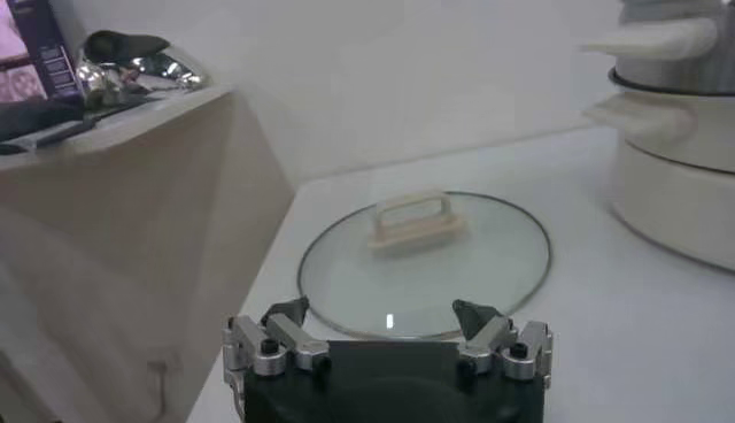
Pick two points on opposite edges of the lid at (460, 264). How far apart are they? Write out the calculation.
Real span ≈ 27.4 cm
Edge pixels: (300, 264), (549, 264)
Span in pixels = 549 - 300 = 249 px
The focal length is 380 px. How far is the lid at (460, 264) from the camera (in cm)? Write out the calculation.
Distance = focal length * real span / span in pixels = 380 * 27.4 / 249 = 41.8 cm
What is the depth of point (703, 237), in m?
0.309
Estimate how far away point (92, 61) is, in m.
0.569
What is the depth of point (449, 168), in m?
0.630
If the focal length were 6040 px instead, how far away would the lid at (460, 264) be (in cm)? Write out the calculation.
Distance = focal length * real span / span in pixels = 6040 * 27.4 / 249 = 664.6 cm
